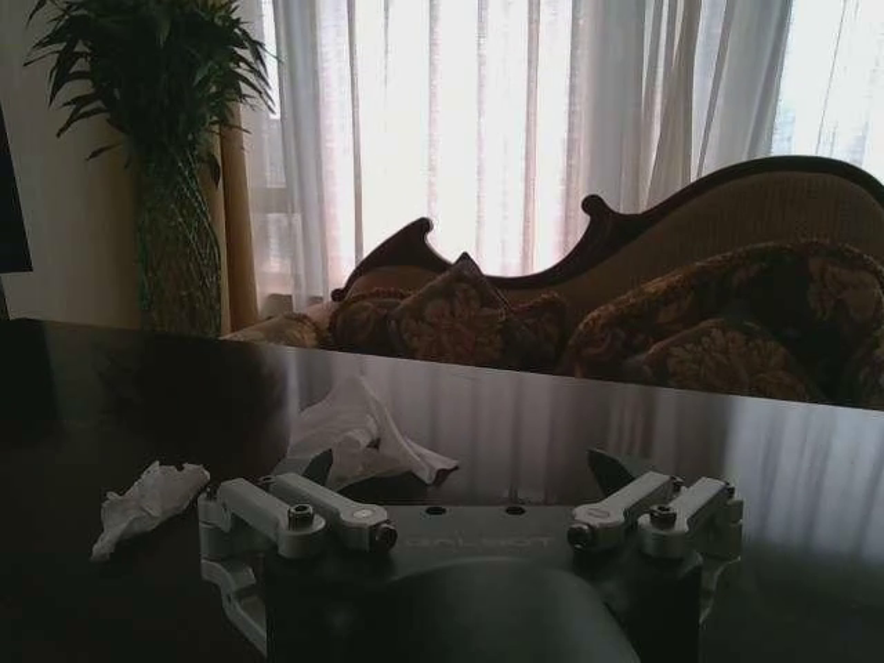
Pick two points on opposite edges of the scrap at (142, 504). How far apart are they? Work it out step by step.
Real size: about 2.4 cm
Edges: (131, 487), (157, 527)
Size in the image = sqrt((157 - 131)^2 + (527 - 487)^2) = 48 px
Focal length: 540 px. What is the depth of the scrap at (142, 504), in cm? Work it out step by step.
Distance = focal length * real size / size in the image = 540 * 2.4 / 48 = 27.0 cm
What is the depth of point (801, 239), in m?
1.284
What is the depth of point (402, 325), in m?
1.500
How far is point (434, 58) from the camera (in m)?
2.252
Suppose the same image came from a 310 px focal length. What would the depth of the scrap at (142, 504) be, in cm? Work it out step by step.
Distance = focal length * real size / size in the image = 310 * 2.4 / 48 = 15.5 cm
